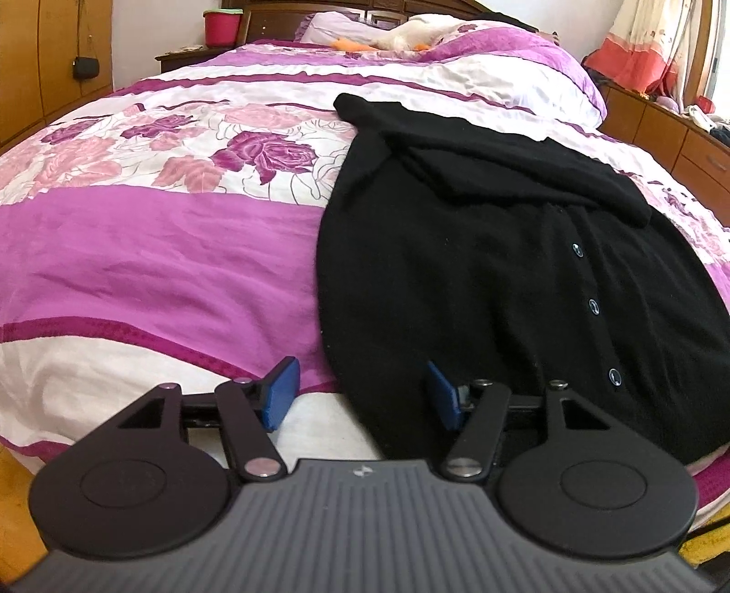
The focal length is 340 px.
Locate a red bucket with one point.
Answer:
(222, 27)

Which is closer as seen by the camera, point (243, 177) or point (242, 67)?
point (243, 177)

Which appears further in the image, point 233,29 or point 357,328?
point 233,29

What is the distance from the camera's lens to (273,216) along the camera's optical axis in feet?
0.70

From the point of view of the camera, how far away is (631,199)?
0.30 metres

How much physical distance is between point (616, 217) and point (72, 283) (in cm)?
47.3

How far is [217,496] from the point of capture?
0.159 feet

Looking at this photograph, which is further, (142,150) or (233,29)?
(233,29)

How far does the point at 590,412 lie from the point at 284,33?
2266 mm

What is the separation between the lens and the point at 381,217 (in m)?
0.23

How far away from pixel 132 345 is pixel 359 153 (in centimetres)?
22.1

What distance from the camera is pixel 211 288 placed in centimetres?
16.6

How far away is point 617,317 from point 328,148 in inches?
11.06

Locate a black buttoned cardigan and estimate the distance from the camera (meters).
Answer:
[456, 273], 0.198 meters

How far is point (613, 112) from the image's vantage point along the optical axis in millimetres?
1607

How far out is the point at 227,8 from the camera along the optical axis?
1511 millimetres

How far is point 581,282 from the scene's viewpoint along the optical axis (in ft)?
0.71

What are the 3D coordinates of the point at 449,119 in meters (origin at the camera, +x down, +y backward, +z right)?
(-0.242, -0.442, 0.123)

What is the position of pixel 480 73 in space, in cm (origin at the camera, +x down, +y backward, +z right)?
(-59.5, -78.2, 32.5)
